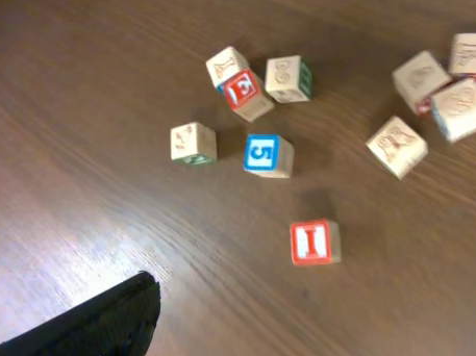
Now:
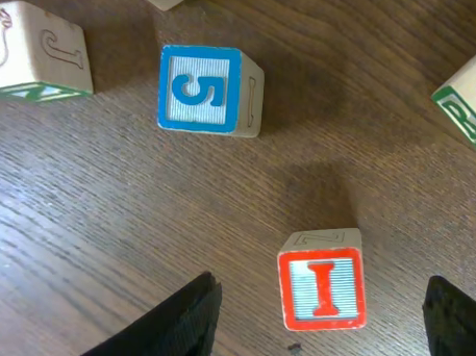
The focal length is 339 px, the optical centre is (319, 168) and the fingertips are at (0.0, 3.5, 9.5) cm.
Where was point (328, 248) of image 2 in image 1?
[313, 221]
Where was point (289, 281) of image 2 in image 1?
[295, 239]
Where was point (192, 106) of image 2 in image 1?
[258, 160]
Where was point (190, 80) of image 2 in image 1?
[257, 149]
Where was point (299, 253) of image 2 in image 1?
[300, 224]
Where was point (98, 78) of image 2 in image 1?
[219, 153]
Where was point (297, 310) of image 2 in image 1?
[298, 254]
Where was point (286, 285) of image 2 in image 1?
[294, 241]
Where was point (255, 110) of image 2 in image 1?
[288, 163]
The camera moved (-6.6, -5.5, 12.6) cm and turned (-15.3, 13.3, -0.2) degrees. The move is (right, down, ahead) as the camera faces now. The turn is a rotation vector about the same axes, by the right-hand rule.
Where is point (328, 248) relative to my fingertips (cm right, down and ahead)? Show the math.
Match in image 1: (313, 221)
Lens distortion: small
Without the rotation = (313, 221) rotated by (15.3, -13.3, 0.2) degrees = (232, 130)
Shift in y = 130 - 248 = -118 px
Pixels from centre = 130 - 168 = -38 px
Depth = (focal length * move down - pixels from centre * move ahead) / shift = (339 * (-5.5) - (-38) * 12.6) / (-118) = (-1864.5 - (-478.8)) / (-118) = -1385.7 / (-118) = 11.7 cm
Right of the camera = (x - centre x) * depth / focal length = (328 - 319) * 11.7 / 339 = 0.3 cm
Down from the camera = (y - centre y) * depth / focal length = (248 - 168) * 11.7 / 339 = 2.8 cm
Offset = (right, down, depth) - fingertips = (0.3, 2.8, 11.7) - (0.0, 3.5, 9.5) = (0.3, -0.7, 2.2) cm
Would closing now pinch that exact spot? no
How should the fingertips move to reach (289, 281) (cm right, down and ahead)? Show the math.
Match in image 1: (295, 239)
Lens distortion: small
Without the rotation = (295, 239) rotated by (15.3, -13.3, 0.2) degrees = (214, 148)
Shift in y = 148 - 281 = -133 px
Pixels from centre = 148 - 168 = -20 px
Depth = (focal length * move down - pixels from centre * move ahead) / shift = (339 * (-5.5) - (-20) * 12.6) / (-133) = (-1864.5 - (-252)) / (-133) = -1612.5 / (-133) = 12.1 cm
Right of the camera = (x - centre x) * depth / focal length = (289 - 319) * 12.1 / 339 = -1.1 cm
Down from the camera = (y - centre y) * depth / focal length = (281 - 168) * 12.1 / 339 = 4.0 cm
Offset = (right, down, depth) - fingertips = (-1.1, 4.0, 12.1) - (0.0, 3.5, 9.5) = (-1.1, 0.5, 2.6) cm
Would closing now pinch that exact spot? no
